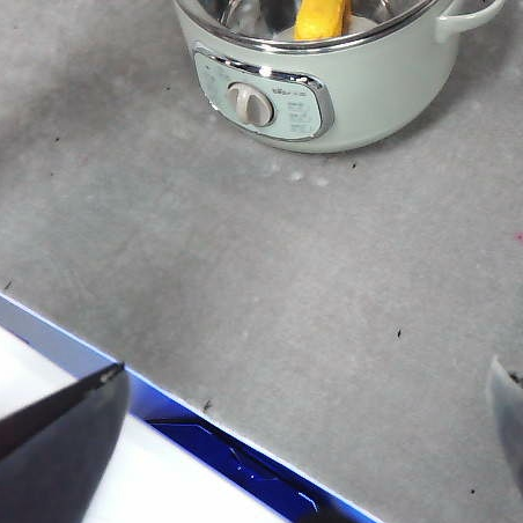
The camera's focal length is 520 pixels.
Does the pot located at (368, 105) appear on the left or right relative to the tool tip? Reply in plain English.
Right, no doubt.
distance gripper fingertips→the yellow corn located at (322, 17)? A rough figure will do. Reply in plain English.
39 centimeters, roughly.
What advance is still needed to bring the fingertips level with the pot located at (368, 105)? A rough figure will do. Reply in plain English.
32 centimeters along the approach axis.
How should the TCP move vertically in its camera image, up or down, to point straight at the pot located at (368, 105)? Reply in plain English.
That's a move up.
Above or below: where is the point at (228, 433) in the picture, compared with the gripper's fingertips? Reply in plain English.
The point at (228, 433) appears below the gripper's fingertips in the picture.
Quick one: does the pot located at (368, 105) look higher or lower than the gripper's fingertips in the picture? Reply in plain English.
In the picture, the pot located at (368, 105) appears higher than the gripper's fingertips.
